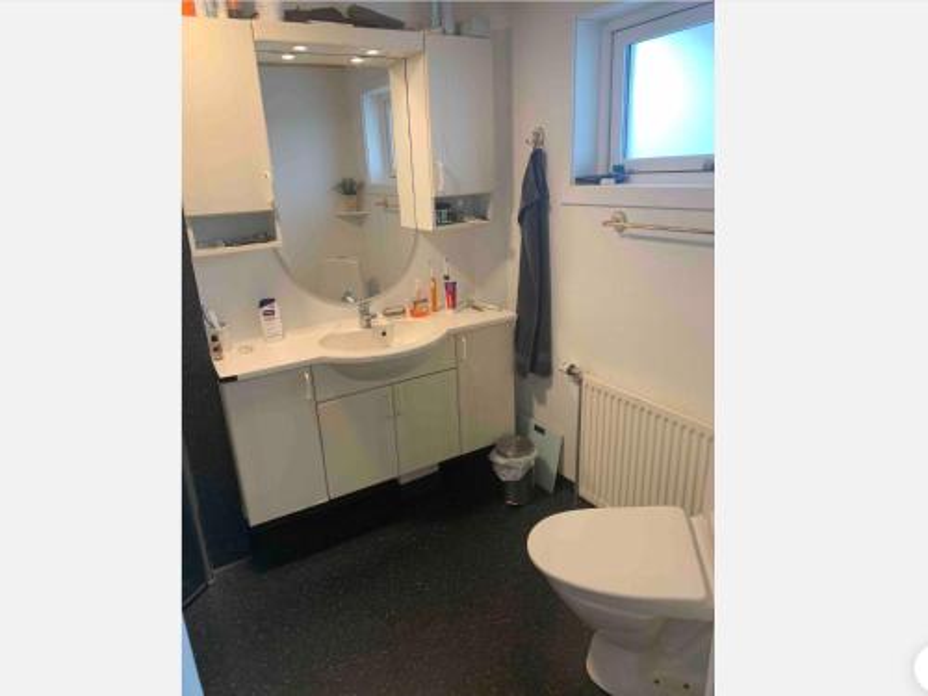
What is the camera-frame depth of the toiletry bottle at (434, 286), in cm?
250.8
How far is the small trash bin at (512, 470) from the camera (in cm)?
240.2
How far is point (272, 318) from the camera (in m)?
2.102
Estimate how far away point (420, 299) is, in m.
2.465
